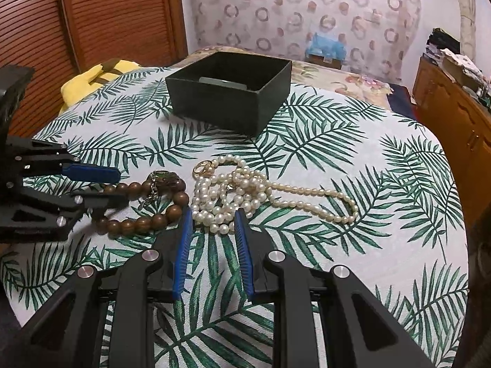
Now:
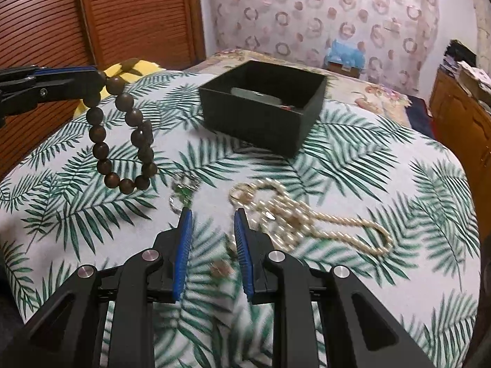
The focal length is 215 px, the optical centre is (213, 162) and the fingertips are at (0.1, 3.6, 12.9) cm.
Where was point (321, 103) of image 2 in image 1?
[287, 88]
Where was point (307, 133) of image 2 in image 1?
[273, 115]
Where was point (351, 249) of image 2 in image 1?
[313, 218]
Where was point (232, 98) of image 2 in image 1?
[196, 84]
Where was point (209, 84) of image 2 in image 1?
[177, 74]
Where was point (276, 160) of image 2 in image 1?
[240, 139]
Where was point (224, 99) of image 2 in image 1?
[188, 86]
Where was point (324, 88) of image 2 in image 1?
[291, 74]
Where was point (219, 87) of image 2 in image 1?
[186, 76]
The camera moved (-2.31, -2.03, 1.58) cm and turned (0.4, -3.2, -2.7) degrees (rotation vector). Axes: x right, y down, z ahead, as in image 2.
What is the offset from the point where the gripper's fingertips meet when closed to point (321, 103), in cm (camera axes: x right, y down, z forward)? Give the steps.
Same point in image 1: (287, 88)
Lens distortion: too large to triangulate
Depth by eye ≈ 24.6 cm
Right of the camera ≈ 13.9 cm
Down from the camera ≈ -7.6 cm
Offset = (right, down, depth) − fingertips = (13.9, -7.6, 24.6) − (0.1, 3.6, 12.9) = (13.8, -11.2, 11.7) cm
Between the fingers? no
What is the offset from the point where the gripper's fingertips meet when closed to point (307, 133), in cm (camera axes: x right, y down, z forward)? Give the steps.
Same point in image 1: (273, 115)
Lens distortion: too large to triangulate
Depth by eye ≈ 22.9 cm
Right of the camera ≈ 10.9 cm
Down from the camera ≈ -3.3 cm
Offset = (right, down, depth) − fingertips = (10.9, -3.3, 22.9) − (0.1, 3.6, 12.9) = (10.8, -6.9, 10.0) cm
Between the fingers? no
